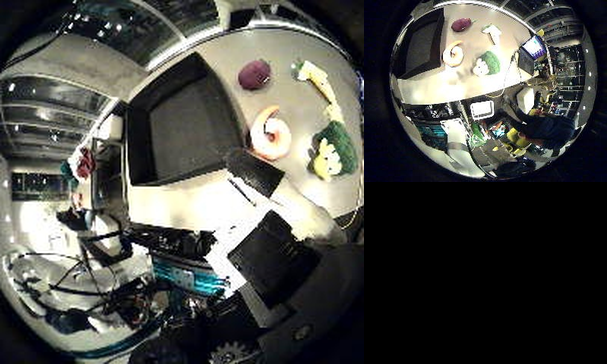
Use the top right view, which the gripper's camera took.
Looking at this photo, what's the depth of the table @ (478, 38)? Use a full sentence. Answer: In this image, the depth of the table @ (478, 38) is roughly 36.7 centimeters.
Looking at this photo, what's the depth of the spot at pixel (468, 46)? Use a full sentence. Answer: In this image, the depth of the spot at pixel (468, 46) is roughly 33.4 centimeters.
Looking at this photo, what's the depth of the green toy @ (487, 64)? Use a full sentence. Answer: In this image, the depth of the green toy @ (487, 64) is roughly 32.5 centimeters.
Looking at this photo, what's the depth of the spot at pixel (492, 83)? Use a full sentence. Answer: In this image, the depth of the spot at pixel (492, 83) is roughly 40.5 centimeters.
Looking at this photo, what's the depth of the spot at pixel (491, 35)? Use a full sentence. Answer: In this image, the depth of the spot at pixel (491, 35) is roughly 39.5 centimeters.
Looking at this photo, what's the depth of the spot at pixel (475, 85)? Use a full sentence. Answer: In this image, the depth of the spot at pixel (475, 85) is roughly 34.8 centimeters.
